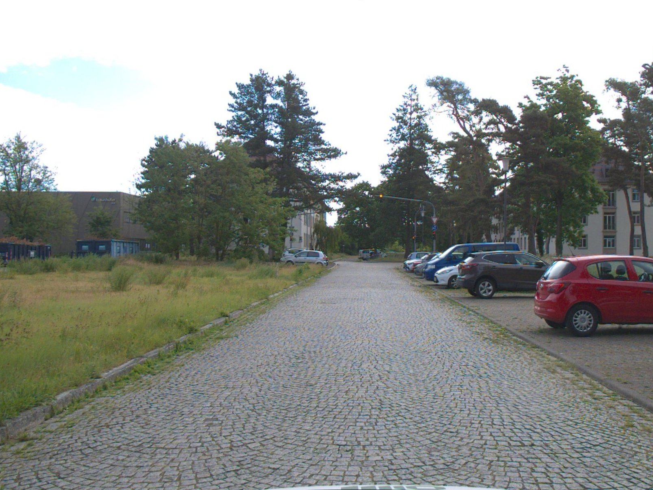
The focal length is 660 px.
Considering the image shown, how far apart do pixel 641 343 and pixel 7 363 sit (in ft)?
32.3

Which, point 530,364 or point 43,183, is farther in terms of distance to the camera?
point 43,183

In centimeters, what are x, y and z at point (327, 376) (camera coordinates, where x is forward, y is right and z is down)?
(821, 1, 155)

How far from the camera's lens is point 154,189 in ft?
174

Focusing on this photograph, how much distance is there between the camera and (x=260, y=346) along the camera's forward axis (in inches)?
450

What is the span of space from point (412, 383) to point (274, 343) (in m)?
4.40

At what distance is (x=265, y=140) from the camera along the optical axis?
71.9 meters

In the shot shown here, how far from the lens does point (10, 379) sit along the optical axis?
707 cm

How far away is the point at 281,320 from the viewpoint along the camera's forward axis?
49.8 ft

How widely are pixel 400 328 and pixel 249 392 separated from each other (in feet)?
20.7

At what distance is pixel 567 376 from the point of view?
8.56 metres

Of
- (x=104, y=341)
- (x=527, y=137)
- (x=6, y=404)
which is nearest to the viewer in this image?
(x=6, y=404)

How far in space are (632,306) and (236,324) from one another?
847 centimetres

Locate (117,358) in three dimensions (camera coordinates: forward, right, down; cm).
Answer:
(927, -288, 149)

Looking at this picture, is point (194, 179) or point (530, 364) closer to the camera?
point (530, 364)

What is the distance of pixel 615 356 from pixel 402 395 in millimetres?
4702

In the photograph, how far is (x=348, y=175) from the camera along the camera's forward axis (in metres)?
75.8

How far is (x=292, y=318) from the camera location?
15.7m

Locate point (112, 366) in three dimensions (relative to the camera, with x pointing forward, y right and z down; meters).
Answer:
(8.63, -2.75, 1.49)

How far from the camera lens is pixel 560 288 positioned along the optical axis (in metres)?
12.5

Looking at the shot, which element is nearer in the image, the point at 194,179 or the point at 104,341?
the point at 104,341

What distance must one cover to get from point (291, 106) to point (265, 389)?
69.3 meters

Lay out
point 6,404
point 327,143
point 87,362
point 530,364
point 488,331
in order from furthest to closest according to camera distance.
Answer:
point 327,143 → point 488,331 → point 530,364 → point 87,362 → point 6,404
